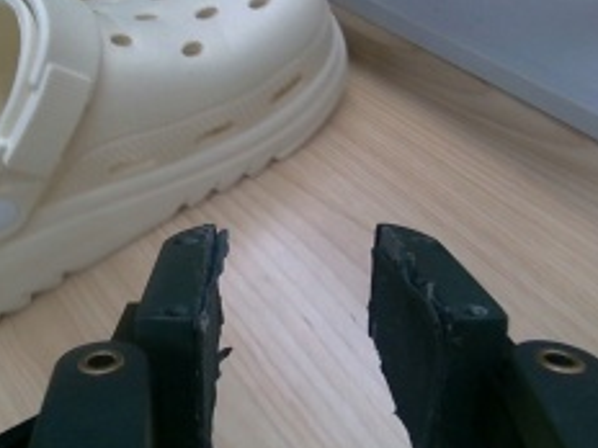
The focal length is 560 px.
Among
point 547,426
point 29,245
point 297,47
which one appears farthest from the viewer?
point 297,47

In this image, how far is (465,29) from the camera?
0.934ft

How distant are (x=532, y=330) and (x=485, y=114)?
106 mm

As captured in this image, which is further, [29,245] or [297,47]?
[297,47]

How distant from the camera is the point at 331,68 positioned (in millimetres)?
254

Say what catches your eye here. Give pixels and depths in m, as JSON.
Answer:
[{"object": "cream clog", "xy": [45, 124], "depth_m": 0.177}]

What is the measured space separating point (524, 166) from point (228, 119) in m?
0.127

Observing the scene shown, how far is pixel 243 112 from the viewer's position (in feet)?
0.757

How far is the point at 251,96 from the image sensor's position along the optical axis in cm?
22.8

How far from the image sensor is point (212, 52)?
213 mm

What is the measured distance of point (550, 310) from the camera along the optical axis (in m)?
0.210

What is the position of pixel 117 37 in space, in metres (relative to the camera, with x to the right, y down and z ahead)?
(-0.066, -0.067, 0.199)

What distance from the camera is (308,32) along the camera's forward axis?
23.4 centimetres

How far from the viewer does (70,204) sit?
20.9 cm

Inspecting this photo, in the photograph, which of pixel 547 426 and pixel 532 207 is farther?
pixel 532 207

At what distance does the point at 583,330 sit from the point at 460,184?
2.96 inches

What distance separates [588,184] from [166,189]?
17.4 centimetres

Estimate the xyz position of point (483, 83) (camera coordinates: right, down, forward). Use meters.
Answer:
(0.087, -0.067, 0.277)
